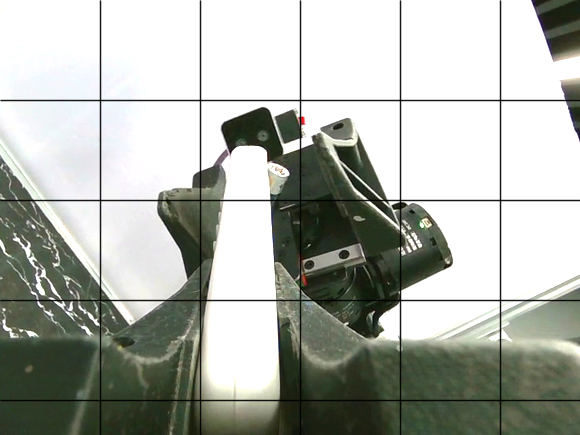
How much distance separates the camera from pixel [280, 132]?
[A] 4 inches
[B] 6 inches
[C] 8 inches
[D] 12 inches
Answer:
D
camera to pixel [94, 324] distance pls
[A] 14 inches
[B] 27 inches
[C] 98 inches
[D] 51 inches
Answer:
B
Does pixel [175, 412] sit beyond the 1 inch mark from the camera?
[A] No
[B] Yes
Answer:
B
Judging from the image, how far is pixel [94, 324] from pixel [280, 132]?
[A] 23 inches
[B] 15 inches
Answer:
A
